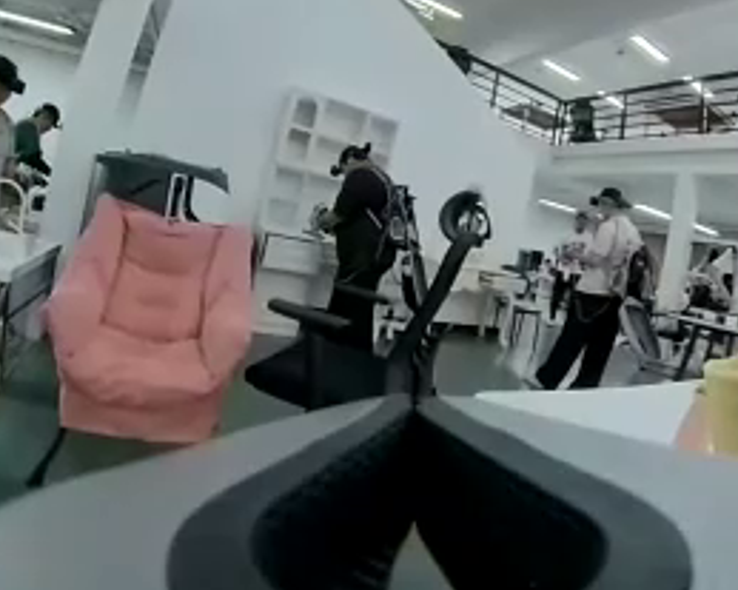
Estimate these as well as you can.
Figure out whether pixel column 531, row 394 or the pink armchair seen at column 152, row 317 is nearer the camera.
pixel column 531, row 394
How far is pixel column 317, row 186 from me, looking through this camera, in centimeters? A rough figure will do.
352
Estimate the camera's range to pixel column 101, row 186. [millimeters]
1974
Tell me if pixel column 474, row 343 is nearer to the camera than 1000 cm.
yes
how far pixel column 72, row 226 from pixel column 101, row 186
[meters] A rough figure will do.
0.41
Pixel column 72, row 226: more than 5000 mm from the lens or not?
no
